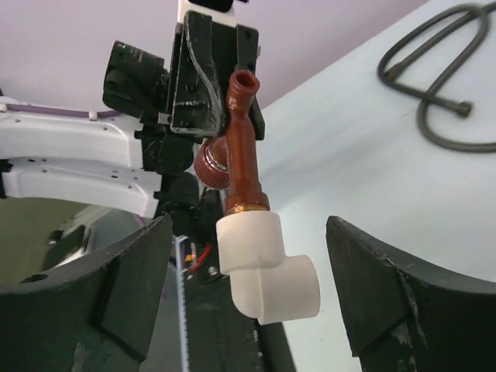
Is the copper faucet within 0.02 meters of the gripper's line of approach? Yes.
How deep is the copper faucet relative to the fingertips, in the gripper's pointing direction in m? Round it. About 0.05 meters.
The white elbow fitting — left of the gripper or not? No.
